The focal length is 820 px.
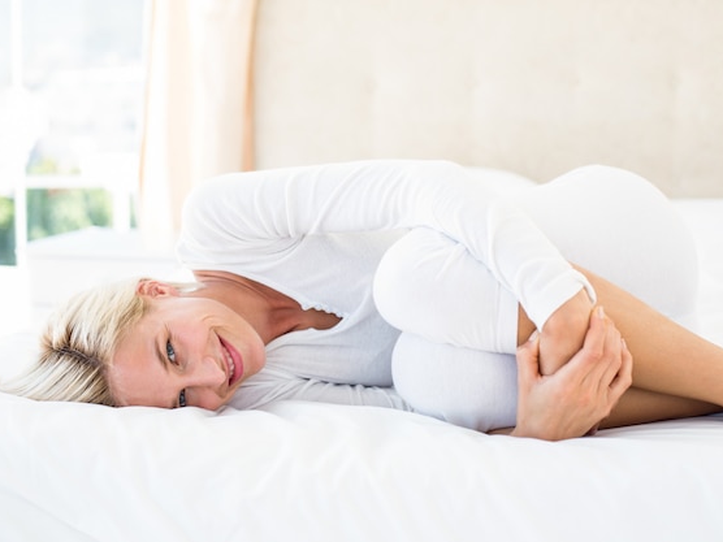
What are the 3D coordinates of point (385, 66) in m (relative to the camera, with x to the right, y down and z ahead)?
(0.08, -0.69, 2.77)

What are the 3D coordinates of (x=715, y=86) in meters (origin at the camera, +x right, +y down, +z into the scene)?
(1.11, -0.58, 2.55)

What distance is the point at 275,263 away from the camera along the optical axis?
1.36 m

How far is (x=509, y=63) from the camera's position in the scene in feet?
8.77

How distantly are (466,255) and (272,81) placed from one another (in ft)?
6.42

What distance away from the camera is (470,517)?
2.89 feet

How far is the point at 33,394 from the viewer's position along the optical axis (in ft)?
3.72

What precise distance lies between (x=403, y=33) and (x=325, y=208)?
1.67 metres

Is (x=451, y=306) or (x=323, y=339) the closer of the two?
(x=451, y=306)

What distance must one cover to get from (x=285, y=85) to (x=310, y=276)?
162 centimetres

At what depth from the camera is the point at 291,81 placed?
2.84 meters

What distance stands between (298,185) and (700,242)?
1319 mm

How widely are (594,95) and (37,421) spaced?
212 cm

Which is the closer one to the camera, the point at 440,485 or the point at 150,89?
the point at 440,485

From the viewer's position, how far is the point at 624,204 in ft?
4.04

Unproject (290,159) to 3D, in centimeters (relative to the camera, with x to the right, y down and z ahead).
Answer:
(-25, -39, 288)

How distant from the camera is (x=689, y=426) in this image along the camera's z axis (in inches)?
41.4

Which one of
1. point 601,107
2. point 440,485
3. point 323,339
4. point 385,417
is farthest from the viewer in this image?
point 601,107

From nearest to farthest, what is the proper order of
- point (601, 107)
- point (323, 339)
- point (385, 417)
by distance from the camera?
point (385, 417) → point (323, 339) → point (601, 107)

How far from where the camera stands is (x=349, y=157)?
285 centimetres

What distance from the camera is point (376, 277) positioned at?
1.14 metres

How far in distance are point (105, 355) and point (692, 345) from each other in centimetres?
77

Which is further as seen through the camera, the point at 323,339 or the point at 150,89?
the point at 150,89
